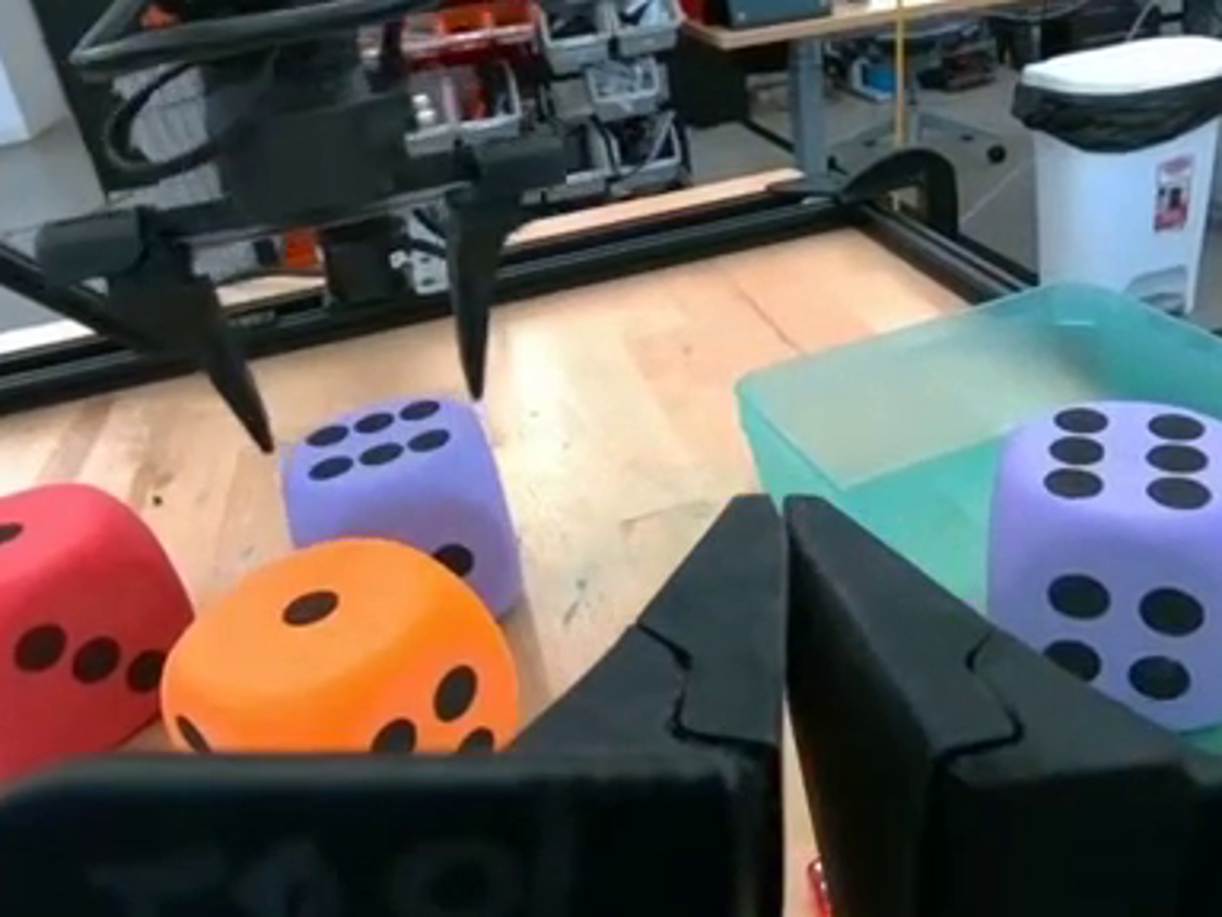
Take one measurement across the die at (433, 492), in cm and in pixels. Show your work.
True span ≈ 9.3 cm
Endpoints: (298, 446), (512, 519)
Span in pixels = √((512 - 298)² + (519 - 446)²) = 226 px
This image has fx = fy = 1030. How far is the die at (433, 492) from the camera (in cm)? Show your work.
Distance from the camera = focal length × true span / span in pixels = 1030 × 9.3 / 226 = 42.4 cm
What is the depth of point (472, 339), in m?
0.42
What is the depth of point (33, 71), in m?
5.27
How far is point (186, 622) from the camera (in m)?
0.41
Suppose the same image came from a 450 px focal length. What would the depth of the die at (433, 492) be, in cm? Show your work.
Distance from the camera = focal length × true span / span in pixels = 450 × 9.3 / 226 = 18.5 cm
